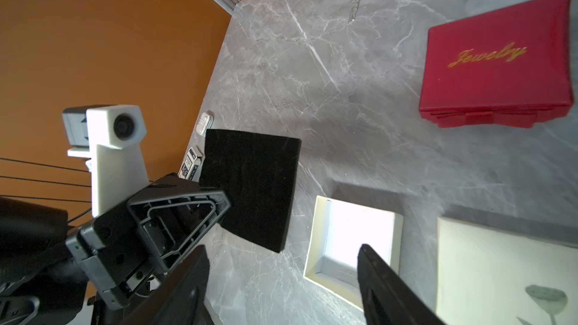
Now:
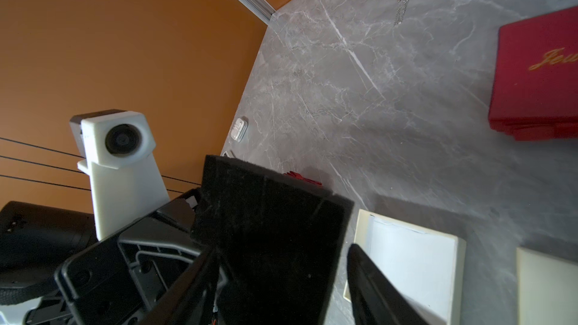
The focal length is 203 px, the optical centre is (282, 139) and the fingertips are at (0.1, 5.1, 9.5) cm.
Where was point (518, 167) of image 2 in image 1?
[442, 150]
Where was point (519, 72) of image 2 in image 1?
[441, 68]
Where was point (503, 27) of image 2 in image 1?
[432, 28]
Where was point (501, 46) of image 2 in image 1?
[429, 45]
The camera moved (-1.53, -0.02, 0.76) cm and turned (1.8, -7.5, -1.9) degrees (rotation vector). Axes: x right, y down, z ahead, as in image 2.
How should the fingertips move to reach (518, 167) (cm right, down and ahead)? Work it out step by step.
Match in image 1: (442, 150)
Lens distortion: small
Without the rotation = (442, 150) rotated by (-1.8, 7.5, 1.9) degrees = (490, 165)
Disparity in x = 490 − 518 = -28 px
Pixels from centre = 490 − 282 = 208 px
Depth = (focal length × move right − pixels from centre × move ahead) ÷ disparity = (203 × (-1.53) − 208 × 0.76) ÷ (-28) = (-310.59 − 158.08) ÷ (-28) = -468.67 ÷ (-28) = 16.7 cm
Right of the camera = (x − centre x) × depth ÷ focal length = (518 − 282) × 16.7 ÷ 203 = 19.4 cm
Down from the camera = (y − centre y) × depth ÷ focal length = (167 − 139) × 16.7 ÷ 203 = 2.3 cm
Offset = (right, down, depth) − fingertips = (19.4, 2.3, 16.7) − (0.1, 5.1, 9.5) = (19.3, -2.8, 7.2) cm
Is that point where the fingertips would close? no
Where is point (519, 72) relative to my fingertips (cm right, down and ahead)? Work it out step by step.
Match in image 1: (441, 68)
Lens distortion: small
Without the rotation = (441, 68) rotated by (-1.8, 7.5, 1.9) degrees = (489, 73)
Disparity in x = 489 − 519 = -30 px
Pixels from centre = 489 − 282 = 207 px
Depth = (focal length × move right − pixels from centre × move ahead) ÷ disparity = (203 × (-1.53) − 207 × 0.76) ÷ (-30) = (-310.59 − 157.32) ÷ (-30) = -467.91 ÷ (-30) = 15.6 cm
Right of the camera ≈ 18.3 cm
Down from the camera ≈ -4.8 cm
Offset = (right, down, depth) − fingertips = (18.3, -4.8, 15.6) − (0.1, 5.1, 9.5) = (18.2, -9.9, 6.1) cm
Is that point where the fingertips would close? no
